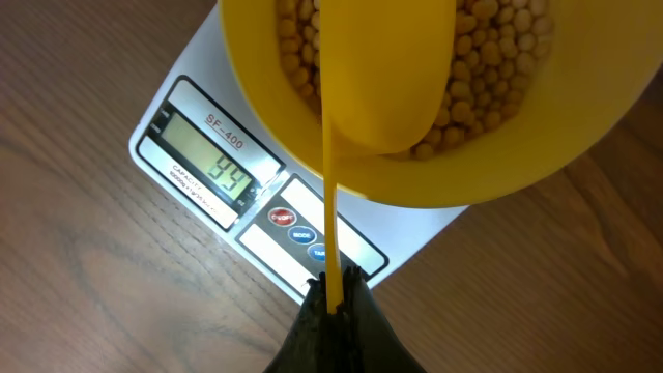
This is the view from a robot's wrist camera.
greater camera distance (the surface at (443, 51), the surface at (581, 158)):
The surface at (581, 158)
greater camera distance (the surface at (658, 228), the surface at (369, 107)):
The surface at (658, 228)
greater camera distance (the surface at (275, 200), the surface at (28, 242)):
The surface at (28, 242)
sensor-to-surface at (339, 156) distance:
0.116m
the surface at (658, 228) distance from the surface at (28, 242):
0.379m
